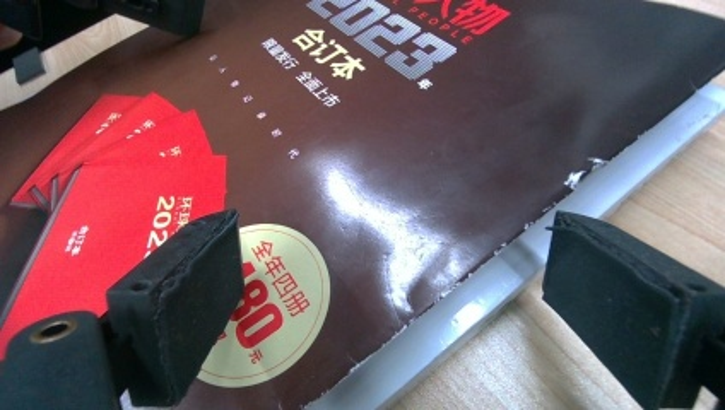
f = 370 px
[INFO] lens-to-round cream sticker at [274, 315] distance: 95 millimetres
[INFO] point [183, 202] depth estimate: 119 millimetres
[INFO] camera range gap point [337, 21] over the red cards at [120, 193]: 34 millimetres
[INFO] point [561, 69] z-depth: 120 millimetres
